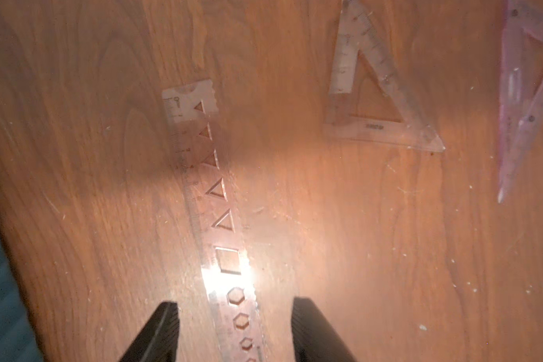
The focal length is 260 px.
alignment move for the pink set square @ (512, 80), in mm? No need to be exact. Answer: 184 mm right; 50 mm up
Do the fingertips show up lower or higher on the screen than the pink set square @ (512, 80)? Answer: Lower
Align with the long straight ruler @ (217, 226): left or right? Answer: Left
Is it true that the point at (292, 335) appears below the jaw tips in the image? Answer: Yes
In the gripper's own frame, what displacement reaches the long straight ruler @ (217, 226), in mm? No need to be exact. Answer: 14 mm left; 30 mm down; 74 mm forward
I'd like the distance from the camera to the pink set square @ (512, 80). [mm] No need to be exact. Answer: 178 mm
